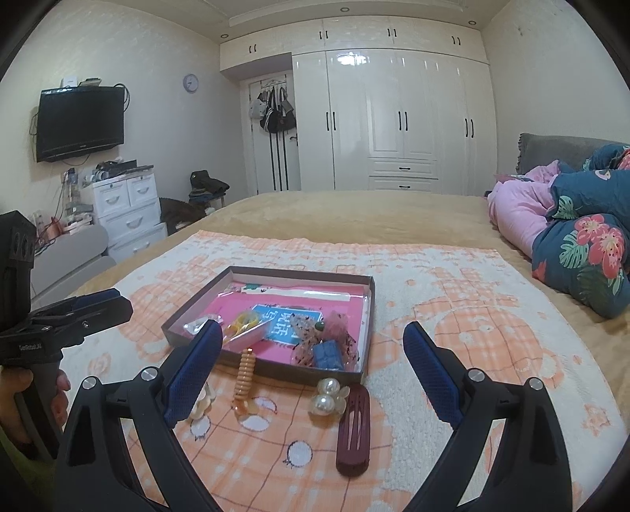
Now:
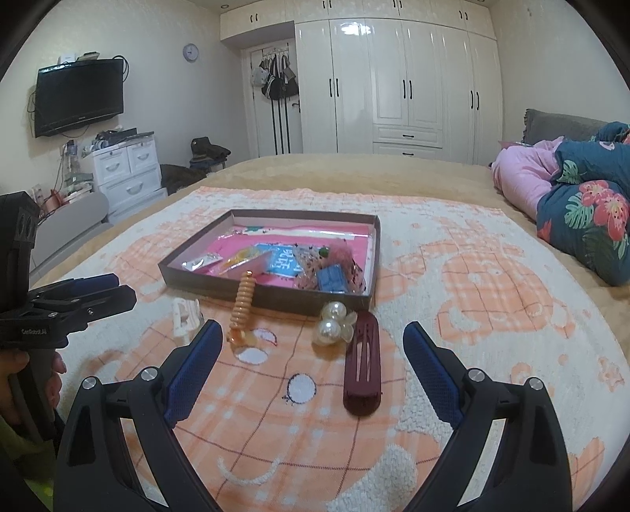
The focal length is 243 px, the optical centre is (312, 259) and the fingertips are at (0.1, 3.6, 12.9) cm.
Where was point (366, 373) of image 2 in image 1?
[356, 442]
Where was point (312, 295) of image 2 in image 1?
[309, 371]
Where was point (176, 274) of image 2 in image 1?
[178, 338]
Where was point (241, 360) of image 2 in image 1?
[245, 427]
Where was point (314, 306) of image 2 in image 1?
[311, 379]
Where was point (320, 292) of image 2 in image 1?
[315, 369]
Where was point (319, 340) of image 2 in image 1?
[315, 412]
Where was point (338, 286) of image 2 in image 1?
[332, 362]
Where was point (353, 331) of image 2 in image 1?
[346, 403]
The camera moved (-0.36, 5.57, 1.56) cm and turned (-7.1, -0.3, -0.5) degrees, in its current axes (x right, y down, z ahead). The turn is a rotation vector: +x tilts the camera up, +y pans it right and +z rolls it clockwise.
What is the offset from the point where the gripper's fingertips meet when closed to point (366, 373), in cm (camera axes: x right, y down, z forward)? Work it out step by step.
Match in image 1: (356, 442)
Lens distortion: too large to triangulate
Estimated depth ≈ 18.6 cm
Right of the camera ≈ 4.5 cm
Down from the camera ≈ 9.7 cm
From the fingertips = (right, down, depth) - fingertips = (4.5, 9.7, 18.6) - (0.1, 3.6, 12.9) = (4.4, 6.1, 5.7) cm
Between the fingers? no
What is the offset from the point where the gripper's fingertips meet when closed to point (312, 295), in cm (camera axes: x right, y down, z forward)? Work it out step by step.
Match in image 1: (309, 371)
Lens distortion: too large to triangulate
Estimated depth ≈ 24.8 cm
Right of the camera = (x - centre x) × depth / focal length = (312 - 312) × 24.8 / 243 = 0.0 cm
Down from the camera = (y - centre y) × depth / focal length = (295 - 259) × 24.8 / 243 = 3.7 cm
From the fingertips = (right, down, depth) - fingertips = (0.0, 3.7, 24.8) - (0.1, 3.6, 12.9) = (-0.1, 0.1, 11.9) cm
Between the fingers? no
